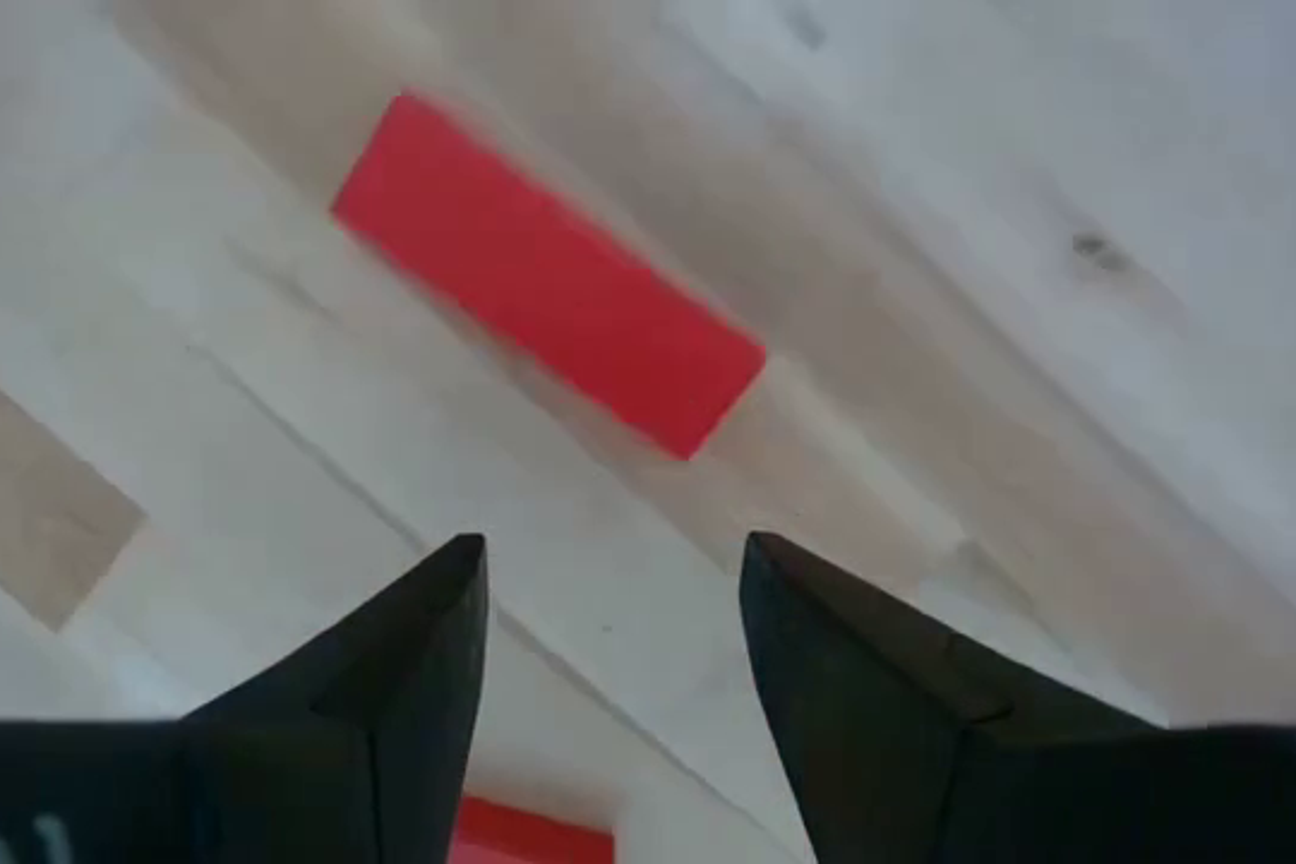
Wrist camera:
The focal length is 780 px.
Determine the physical width of the red block at (474, 229). Use cm. No need to be exact. Spell it out.
three centimetres
length the red block at (474, 229) please
Use cm. No need to be exact. Spell it out.
nine centimetres
Give me the range from the camera to the red block at (474, 229). Use cm. No need to be exact. Spell it out.
fifteen centimetres
